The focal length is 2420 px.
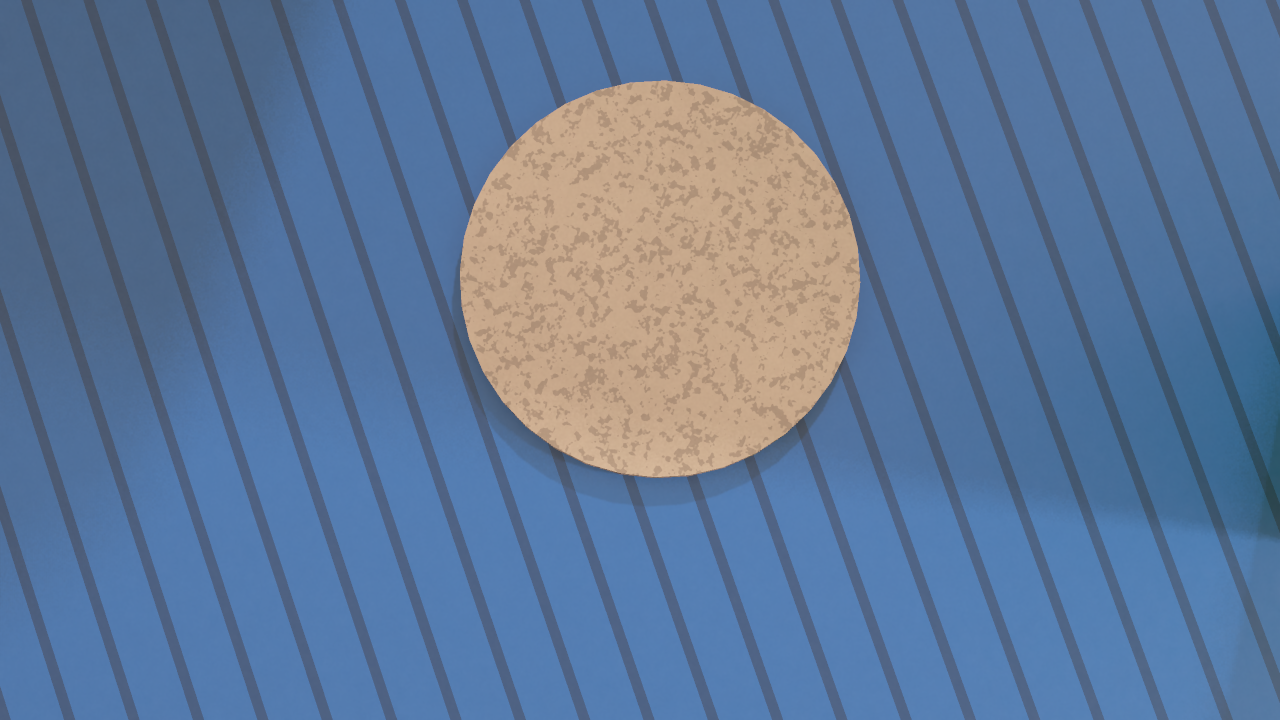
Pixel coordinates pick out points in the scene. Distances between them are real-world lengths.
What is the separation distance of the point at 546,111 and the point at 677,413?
0.241ft

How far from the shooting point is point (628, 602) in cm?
52.5

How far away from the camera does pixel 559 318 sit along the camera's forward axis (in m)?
0.528

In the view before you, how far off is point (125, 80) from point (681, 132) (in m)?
0.124

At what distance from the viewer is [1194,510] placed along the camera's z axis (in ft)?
1.731

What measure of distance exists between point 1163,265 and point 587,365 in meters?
0.129

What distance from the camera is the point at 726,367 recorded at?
0.526 metres

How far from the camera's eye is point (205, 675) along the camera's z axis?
0.523 m

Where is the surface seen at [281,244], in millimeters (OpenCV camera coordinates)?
(-79, -25, 533)

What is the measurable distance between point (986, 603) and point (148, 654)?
0.182 metres

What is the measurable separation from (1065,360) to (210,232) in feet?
0.624

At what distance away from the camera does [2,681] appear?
20.57 inches

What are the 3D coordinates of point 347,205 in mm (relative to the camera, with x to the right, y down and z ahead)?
(-65, -34, 534)

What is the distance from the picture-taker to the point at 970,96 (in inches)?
21.16

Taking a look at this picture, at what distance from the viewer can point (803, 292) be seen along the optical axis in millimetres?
528

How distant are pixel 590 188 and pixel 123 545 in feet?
0.420

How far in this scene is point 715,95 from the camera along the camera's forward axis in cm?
53.3

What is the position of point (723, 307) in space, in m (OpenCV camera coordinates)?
(0.018, -0.011, 0.528)
